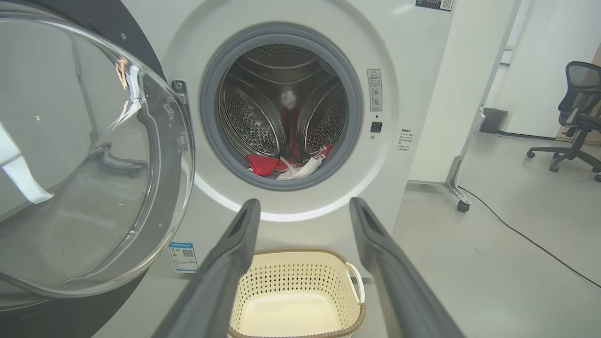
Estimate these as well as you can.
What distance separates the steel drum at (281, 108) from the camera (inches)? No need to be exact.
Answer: 29 inches.
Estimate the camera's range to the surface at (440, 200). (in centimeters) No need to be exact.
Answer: 118 centimeters.
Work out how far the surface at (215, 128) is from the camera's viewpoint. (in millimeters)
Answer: 479 millimeters.
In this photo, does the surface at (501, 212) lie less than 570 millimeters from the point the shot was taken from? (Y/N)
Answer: N.
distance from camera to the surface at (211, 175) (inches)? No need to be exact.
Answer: 21 inches.
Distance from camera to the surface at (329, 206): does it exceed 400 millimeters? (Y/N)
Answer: Y.
